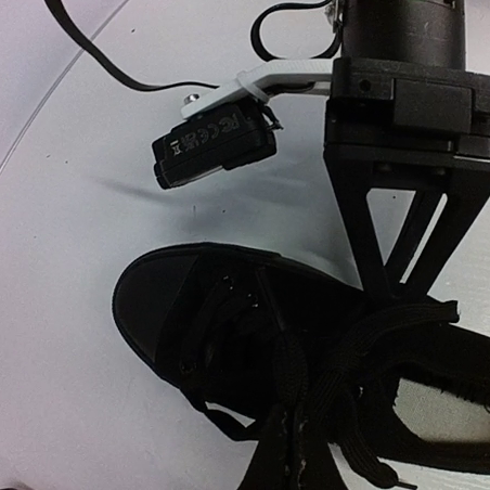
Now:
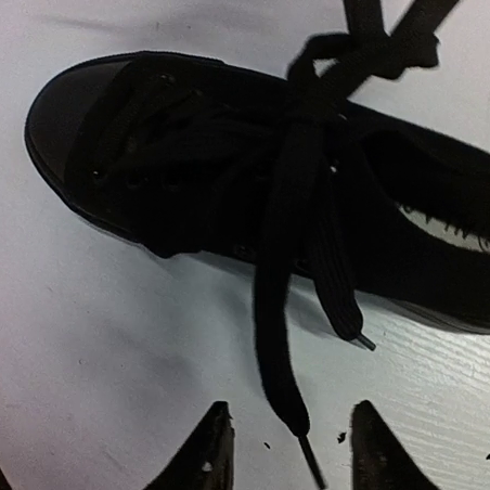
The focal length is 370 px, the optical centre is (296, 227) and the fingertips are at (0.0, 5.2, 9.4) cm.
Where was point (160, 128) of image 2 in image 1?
[231, 338]
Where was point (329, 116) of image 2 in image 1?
[352, 364]
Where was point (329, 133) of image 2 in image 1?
[352, 374]
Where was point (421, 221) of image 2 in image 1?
[435, 398]
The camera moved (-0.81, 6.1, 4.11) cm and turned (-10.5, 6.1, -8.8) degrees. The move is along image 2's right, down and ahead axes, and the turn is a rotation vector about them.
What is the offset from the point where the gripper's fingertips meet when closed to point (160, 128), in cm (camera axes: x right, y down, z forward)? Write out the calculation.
Same point in image 1: (231, 338)
Lens distortion: too large to triangulate
Depth by eye: about 12.2 cm
Right of the camera: about -4.8 cm
Down from the camera: about -3.5 cm
Offset = (right, down, depth) - fingertips = (-4.8, -3.5, 12.2) - (0.0, 5.2, 9.4) = (-4.8, -8.7, 2.8) cm
Between the fingers? no
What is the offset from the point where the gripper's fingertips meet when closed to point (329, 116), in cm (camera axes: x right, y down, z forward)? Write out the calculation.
Same point in image 1: (352, 364)
Lens distortion: too large to triangulate
Depth by eye: about 9.9 cm
Right of the camera = (x - centre x) * depth / focal length = (329 - 296) * 9.9 / 370 = 0.9 cm
Down from the camera = (y - centre y) * depth / focal length = (116 - 227) * 9.9 / 370 = -3.0 cm
Offset = (right, down, depth) - fingertips = (0.9, -3.0, 9.9) - (0.0, 5.2, 9.4) = (0.9, -8.2, 0.5) cm
Between the fingers? no
